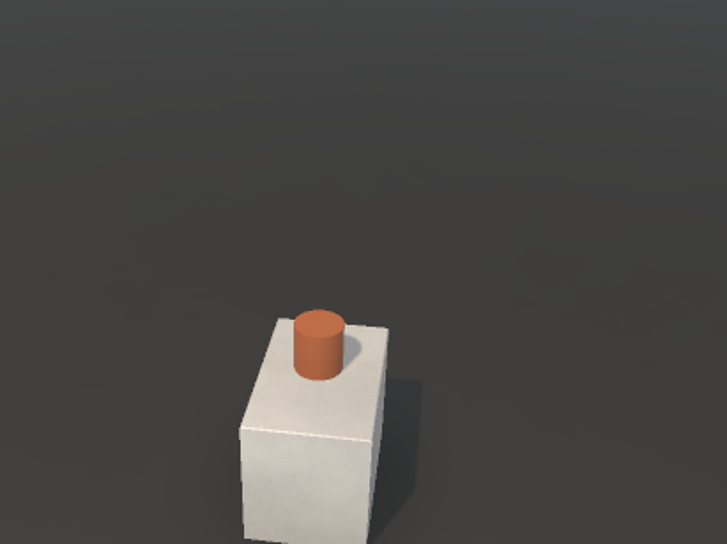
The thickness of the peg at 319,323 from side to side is 2 cm.
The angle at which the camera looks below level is 30 deg.
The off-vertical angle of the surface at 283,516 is 0 deg.
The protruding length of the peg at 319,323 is 2 cm.
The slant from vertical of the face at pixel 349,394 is 90 deg.
